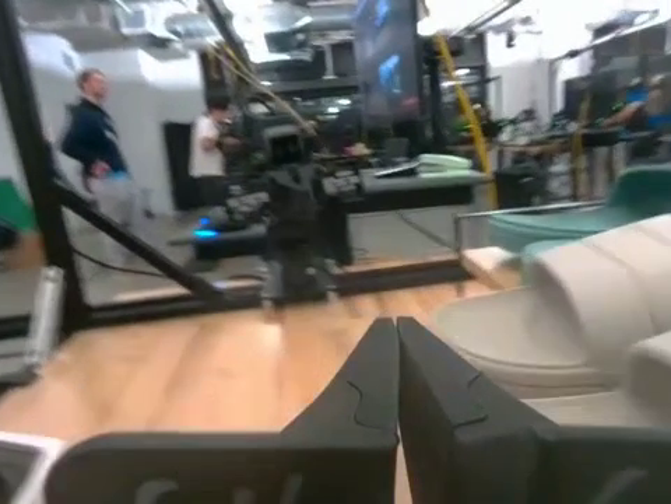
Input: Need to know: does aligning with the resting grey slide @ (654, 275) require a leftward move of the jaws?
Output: no
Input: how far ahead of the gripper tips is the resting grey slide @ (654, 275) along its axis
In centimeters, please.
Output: 6.2 centimetres in the pointing direction.
